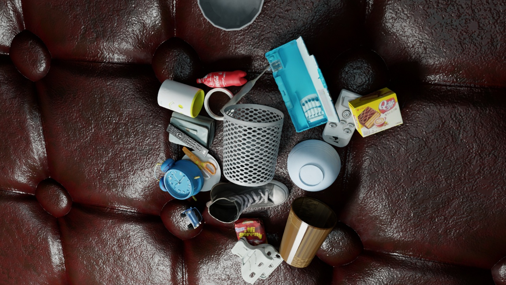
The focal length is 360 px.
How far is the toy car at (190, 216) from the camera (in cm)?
111.4
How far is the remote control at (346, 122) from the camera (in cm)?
96.1
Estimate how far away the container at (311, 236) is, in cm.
104.2
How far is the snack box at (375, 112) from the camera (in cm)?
90.3
